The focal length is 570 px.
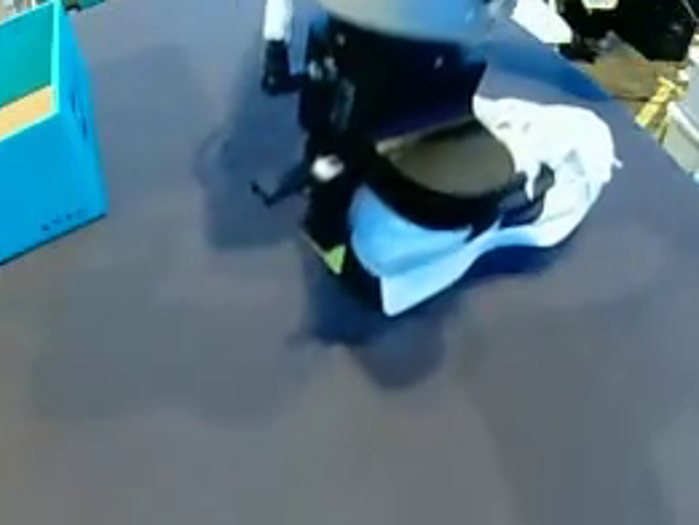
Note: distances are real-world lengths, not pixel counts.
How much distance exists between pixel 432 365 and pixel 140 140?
1.447 feet

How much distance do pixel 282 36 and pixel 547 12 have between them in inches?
66.79

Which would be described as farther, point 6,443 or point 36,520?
point 6,443

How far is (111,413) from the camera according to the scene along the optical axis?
41.5cm

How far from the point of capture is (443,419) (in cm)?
40.8

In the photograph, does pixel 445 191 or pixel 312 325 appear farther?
pixel 312 325

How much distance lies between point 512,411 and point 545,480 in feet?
0.198

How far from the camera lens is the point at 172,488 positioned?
374 mm

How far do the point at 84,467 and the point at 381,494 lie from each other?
0.763ft

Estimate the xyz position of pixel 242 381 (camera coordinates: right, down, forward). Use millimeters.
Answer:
(-84, 91, 431)

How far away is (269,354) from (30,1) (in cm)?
205.4

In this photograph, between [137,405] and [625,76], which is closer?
[137,405]

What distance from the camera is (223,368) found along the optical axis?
0.439 meters

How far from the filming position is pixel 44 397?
1.396 ft

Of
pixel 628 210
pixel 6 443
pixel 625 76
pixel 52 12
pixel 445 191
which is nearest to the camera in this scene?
pixel 445 191

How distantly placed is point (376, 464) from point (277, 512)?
7.9cm

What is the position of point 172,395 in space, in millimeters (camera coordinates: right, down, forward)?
(-141, 100, 425)

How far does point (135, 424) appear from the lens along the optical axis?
408 millimetres

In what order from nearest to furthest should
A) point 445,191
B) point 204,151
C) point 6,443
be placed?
point 445,191, point 6,443, point 204,151

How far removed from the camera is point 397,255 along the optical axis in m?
0.384

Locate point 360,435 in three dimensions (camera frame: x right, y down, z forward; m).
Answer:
(0.008, 0.126, 0.400)

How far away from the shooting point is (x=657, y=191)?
0.582 m

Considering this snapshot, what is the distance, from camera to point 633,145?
24.96 inches
